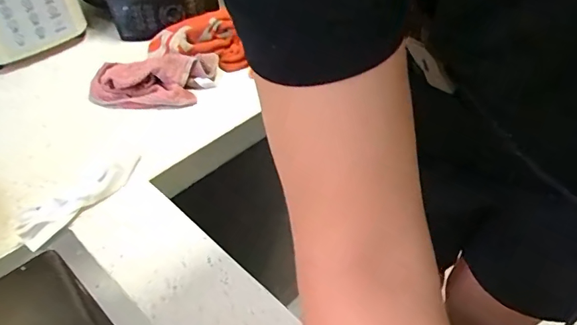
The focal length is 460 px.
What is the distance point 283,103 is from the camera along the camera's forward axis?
0.783 ft

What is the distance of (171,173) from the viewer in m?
0.56

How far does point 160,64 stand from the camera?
631mm

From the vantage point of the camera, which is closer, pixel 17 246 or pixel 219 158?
pixel 17 246

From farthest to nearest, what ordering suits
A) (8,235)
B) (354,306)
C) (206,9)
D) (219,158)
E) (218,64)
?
(206,9), (218,64), (219,158), (8,235), (354,306)

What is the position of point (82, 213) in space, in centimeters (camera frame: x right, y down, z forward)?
(-22.2, 5.5, 49.3)

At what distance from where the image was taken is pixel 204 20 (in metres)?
0.73

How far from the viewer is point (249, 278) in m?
0.45

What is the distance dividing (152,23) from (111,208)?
0.34 metres

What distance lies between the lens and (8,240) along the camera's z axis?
0.47 m

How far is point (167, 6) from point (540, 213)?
0.60 meters

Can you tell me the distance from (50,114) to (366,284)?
785 mm

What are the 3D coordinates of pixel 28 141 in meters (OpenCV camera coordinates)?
(-0.480, -0.039, 0.846)

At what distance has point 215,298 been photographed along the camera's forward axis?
1.439 ft

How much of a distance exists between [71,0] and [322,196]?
0.60 m

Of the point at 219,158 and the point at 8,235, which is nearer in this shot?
the point at 8,235

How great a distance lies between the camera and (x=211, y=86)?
26.91 inches

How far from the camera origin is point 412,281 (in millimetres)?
261

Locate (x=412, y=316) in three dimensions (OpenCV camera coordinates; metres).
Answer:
(0.069, 0.086, 0.255)

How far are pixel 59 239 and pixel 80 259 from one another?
35 millimetres

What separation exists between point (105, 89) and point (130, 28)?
6.14 inches

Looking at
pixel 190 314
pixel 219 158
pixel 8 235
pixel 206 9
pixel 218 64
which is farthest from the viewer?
pixel 206 9

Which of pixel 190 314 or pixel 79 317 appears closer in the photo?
pixel 190 314
